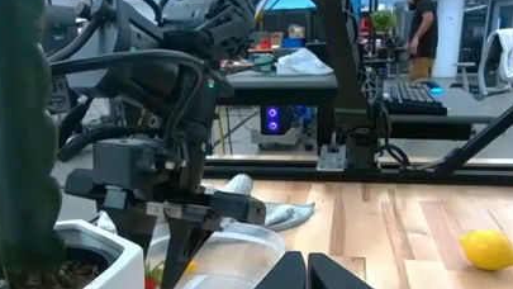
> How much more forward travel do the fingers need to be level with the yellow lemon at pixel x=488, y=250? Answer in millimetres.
325 mm.
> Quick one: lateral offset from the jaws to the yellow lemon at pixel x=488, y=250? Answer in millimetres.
Right 242 mm.
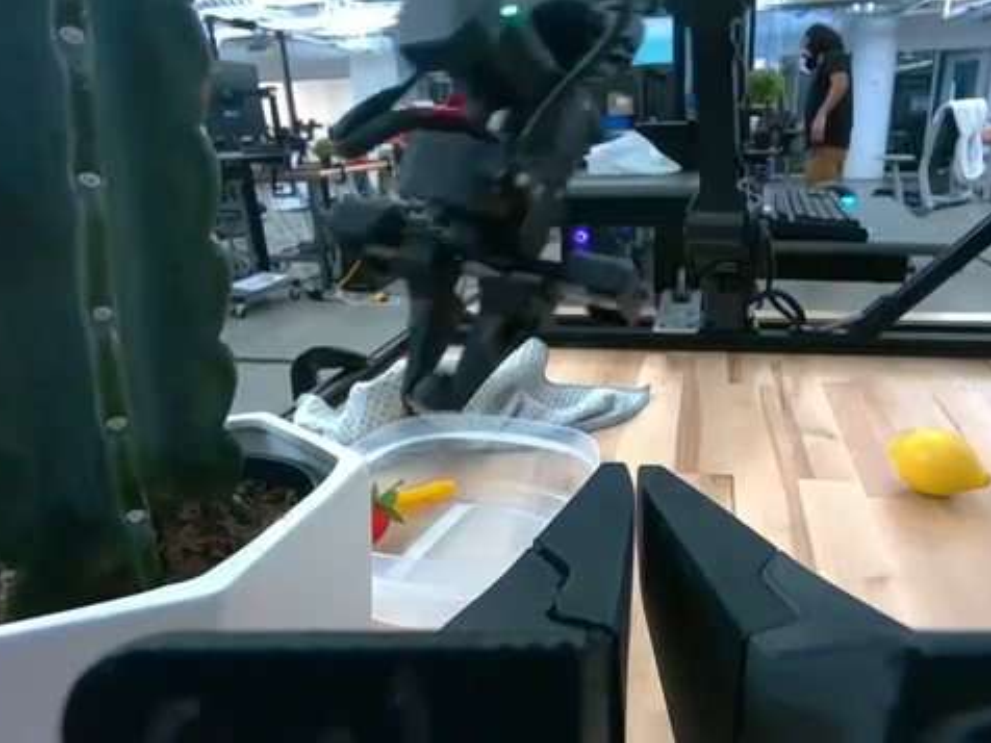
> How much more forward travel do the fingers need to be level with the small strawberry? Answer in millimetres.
306 mm.
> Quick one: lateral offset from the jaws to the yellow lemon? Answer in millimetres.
Right 242 mm.
